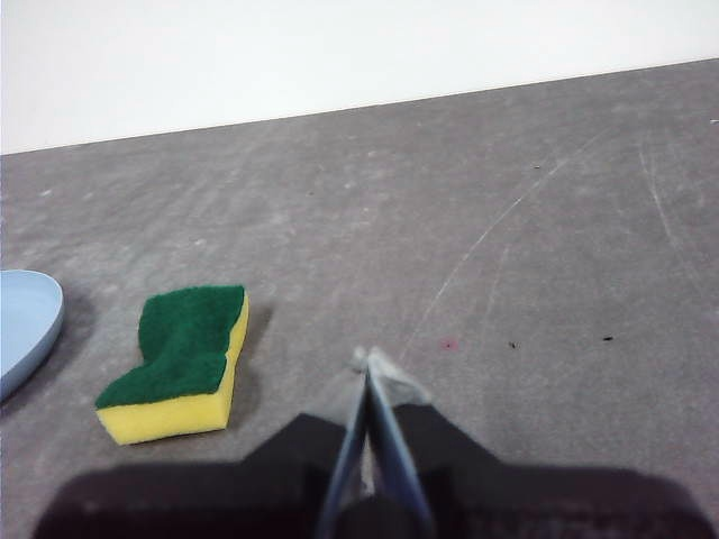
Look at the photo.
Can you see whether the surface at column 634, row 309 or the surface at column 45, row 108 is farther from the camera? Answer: surface at column 45, row 108
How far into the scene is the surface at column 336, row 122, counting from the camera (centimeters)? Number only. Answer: 71.2
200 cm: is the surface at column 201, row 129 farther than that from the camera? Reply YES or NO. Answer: NO
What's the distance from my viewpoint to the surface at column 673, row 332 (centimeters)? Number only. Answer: 28.6
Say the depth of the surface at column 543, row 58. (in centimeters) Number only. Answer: 69.4
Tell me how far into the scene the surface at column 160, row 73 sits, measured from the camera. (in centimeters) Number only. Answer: 74.9
